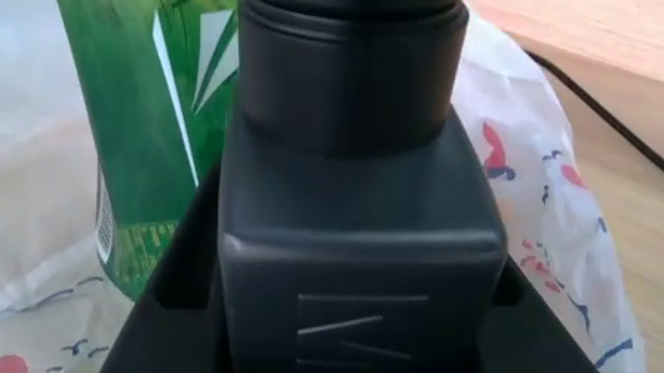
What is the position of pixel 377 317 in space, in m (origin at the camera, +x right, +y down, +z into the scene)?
(0.006, 0.018, 0.066)

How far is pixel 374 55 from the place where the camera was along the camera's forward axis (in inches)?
2.45

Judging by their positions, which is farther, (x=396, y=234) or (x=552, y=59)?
(x=552, y=59)

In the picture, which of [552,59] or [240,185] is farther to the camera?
[552,59]

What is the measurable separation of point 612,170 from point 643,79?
0.468ft

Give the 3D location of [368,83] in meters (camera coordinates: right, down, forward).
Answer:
(0.005, -0.014, 0.064)

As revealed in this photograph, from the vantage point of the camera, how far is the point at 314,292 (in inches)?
2.49

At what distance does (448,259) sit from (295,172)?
0.077 feet

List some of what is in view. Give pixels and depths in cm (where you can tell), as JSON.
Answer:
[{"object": "black pump bottle", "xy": [356, 210], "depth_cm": 6.5}, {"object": "green bottle", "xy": [135, 107]}]

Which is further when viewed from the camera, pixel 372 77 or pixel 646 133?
pixel 646 133

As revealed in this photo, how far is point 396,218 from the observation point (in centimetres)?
6.4

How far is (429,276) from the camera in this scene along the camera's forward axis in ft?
0.207

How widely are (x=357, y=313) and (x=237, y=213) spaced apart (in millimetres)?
21

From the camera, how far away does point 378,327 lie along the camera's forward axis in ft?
0.222

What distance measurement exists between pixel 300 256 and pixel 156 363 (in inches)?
1.09

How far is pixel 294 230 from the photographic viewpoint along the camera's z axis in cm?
6.1

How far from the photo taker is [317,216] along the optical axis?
2.50 inches

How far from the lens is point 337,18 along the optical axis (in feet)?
0.197
